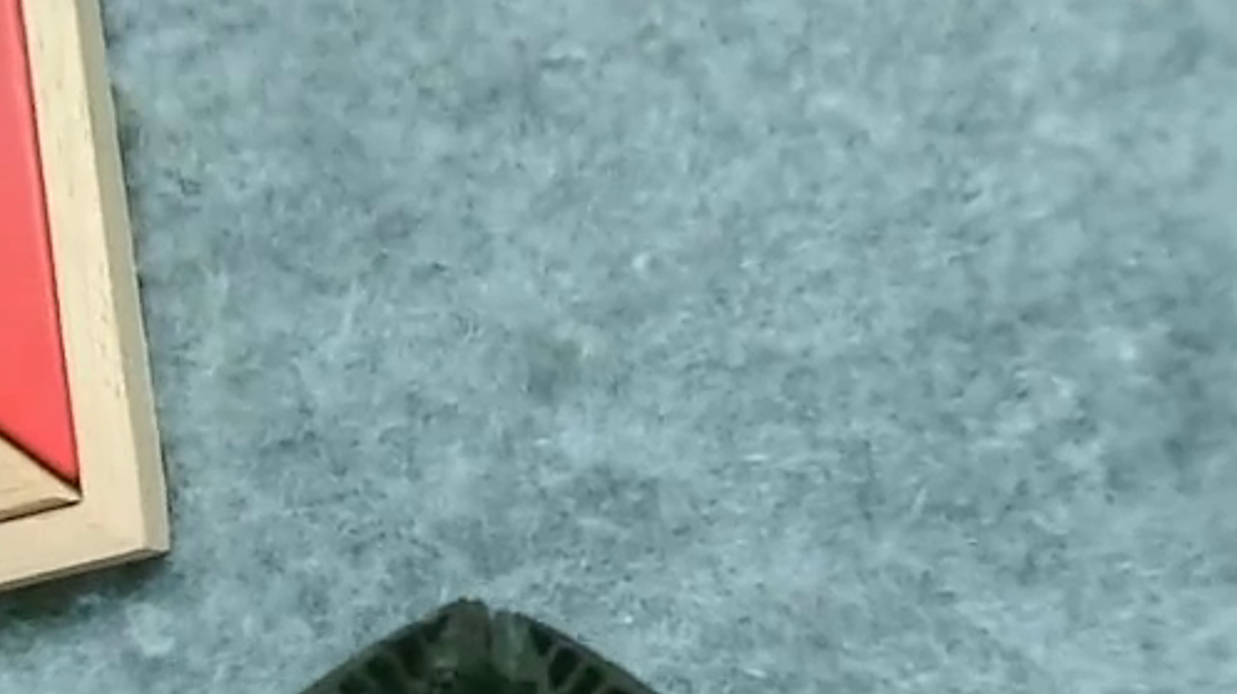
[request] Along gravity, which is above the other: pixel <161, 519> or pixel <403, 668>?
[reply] Pixel <403, 668>.
